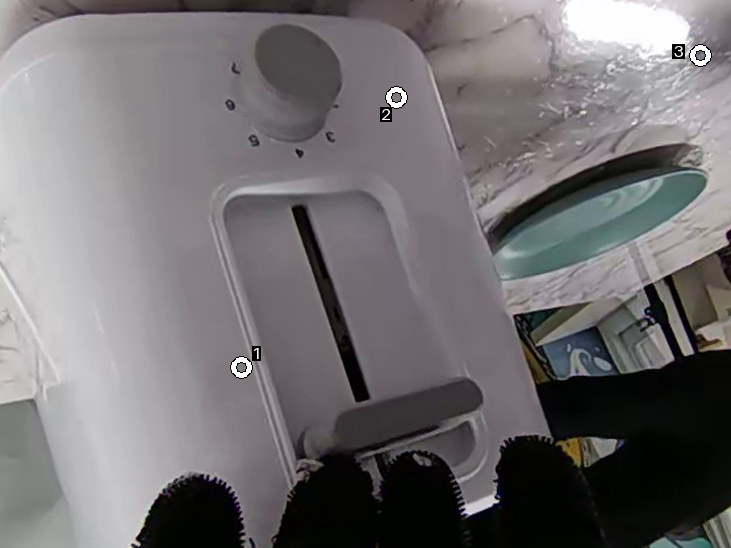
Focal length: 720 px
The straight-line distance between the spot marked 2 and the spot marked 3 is 22.6 cm.
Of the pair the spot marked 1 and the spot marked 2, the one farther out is the spot marked 2.
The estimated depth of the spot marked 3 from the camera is 36.8 cm.
